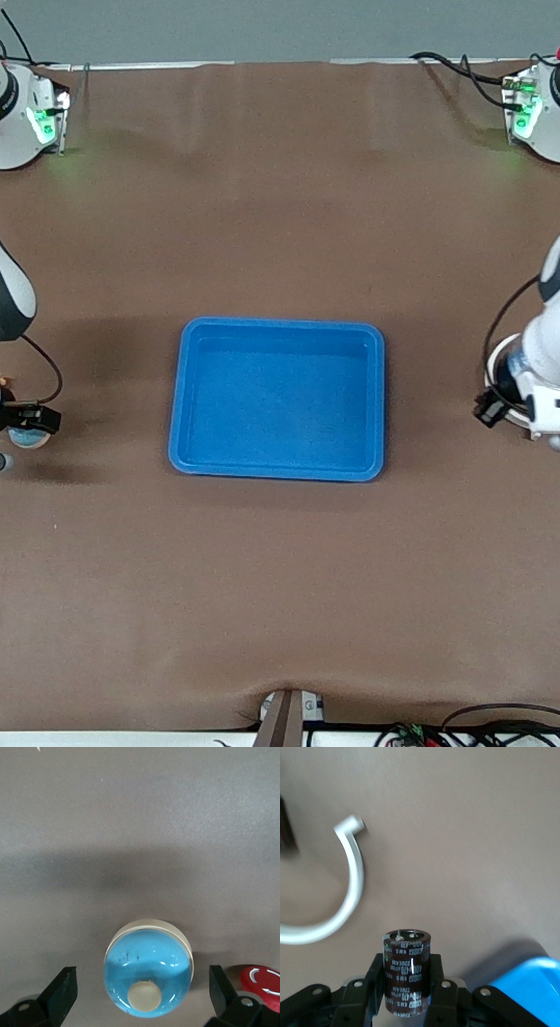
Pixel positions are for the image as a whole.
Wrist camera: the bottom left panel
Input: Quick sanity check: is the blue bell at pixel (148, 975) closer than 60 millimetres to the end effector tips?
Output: yes
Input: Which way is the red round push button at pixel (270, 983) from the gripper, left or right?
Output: right
